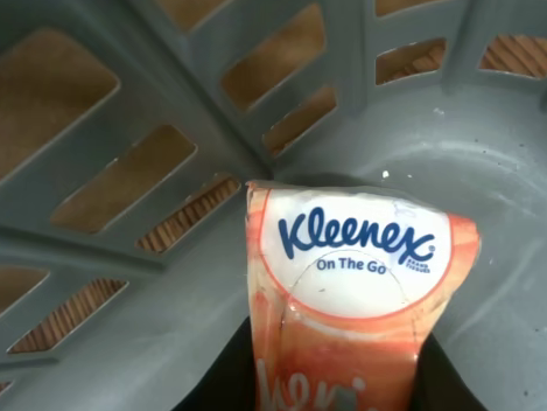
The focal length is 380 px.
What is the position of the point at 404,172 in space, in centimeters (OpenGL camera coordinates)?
(3.7, 0.9, -10.4)

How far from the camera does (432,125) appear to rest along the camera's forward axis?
10.1cm

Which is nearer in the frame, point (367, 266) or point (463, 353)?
point (367, 266)

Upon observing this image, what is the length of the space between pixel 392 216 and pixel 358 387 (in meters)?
0.032

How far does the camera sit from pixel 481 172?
0.099 metres

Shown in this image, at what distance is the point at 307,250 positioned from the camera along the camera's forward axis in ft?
0.231

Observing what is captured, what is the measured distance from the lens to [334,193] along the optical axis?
7.1cm

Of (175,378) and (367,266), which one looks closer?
(367,266)

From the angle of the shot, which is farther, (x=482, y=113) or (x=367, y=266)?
(x=482, y=113)

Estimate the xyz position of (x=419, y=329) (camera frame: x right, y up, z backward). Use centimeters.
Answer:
(2.7, -2.3, -6.7)

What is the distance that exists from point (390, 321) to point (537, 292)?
0.053 meters

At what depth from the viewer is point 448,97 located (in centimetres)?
9.8

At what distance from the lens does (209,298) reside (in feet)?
0.365

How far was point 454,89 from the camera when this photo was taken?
9.6 cm

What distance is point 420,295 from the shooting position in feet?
0.219

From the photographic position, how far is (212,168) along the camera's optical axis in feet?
0.294

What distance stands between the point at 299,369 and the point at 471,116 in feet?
0.256

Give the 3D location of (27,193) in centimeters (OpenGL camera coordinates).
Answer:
(-4.0, 0.2, -6.6)

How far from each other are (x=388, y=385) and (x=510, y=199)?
0.063 m

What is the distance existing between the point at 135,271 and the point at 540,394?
0.107 m

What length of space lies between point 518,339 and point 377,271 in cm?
5.4
